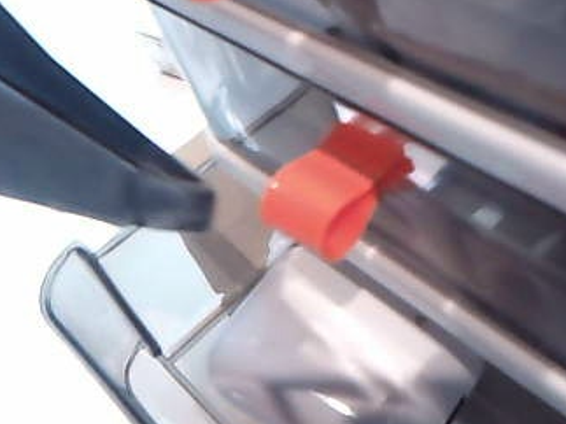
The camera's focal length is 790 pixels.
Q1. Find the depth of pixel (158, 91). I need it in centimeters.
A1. 46.3 cm, roughly.

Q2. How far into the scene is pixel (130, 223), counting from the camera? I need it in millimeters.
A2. 142 mm or so.

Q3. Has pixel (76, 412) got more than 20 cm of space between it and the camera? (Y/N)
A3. Y

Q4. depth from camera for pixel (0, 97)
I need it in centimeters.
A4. Looks like 13.1 cm.

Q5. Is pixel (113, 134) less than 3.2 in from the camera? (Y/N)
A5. N

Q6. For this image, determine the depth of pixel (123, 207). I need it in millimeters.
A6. Roughly 138 mm.

